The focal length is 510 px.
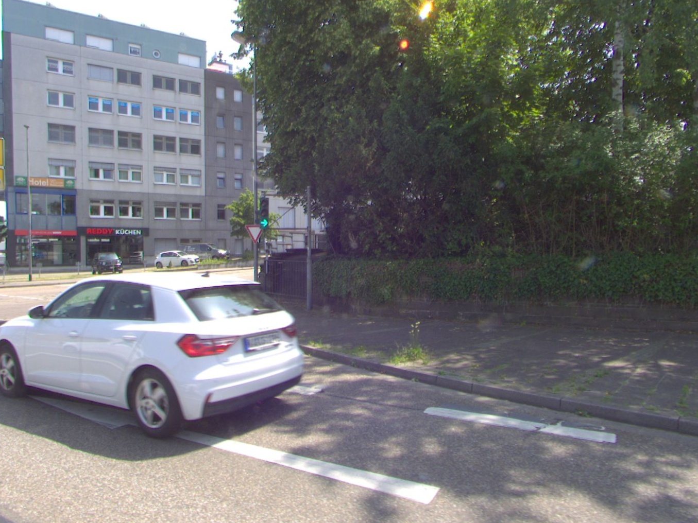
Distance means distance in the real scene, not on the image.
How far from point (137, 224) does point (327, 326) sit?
140ft

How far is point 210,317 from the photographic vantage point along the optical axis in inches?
165

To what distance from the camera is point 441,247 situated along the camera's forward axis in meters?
12.7

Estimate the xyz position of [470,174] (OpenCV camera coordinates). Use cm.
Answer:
(253, -176, 1087)

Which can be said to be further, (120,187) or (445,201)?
(120,187)

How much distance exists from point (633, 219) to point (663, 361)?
3.70m

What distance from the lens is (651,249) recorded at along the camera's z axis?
32.8 ft

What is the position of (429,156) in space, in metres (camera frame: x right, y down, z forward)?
(1.66, -2.11, 10.73)

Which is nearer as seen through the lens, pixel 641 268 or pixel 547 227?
pixel 641 268

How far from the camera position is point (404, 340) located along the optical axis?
914cm

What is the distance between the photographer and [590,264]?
10187 mm

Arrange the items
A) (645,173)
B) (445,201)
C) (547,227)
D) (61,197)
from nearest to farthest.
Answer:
(645,173) → (547,227) → (445,201) → (61,197)

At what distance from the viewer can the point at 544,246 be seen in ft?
38.7

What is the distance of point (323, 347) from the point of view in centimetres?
855

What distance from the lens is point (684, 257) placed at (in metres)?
9.68

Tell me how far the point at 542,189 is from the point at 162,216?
45524mm

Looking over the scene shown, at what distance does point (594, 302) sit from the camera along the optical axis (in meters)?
10.1

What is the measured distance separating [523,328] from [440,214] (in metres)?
2.98

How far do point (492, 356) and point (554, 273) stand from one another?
3.51m

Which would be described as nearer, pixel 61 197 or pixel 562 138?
pixel 562 138

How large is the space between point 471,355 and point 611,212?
4.63 meters

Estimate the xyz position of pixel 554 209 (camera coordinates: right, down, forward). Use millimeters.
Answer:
(4167, -1025, 10695)

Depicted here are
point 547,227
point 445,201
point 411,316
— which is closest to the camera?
point 547,227
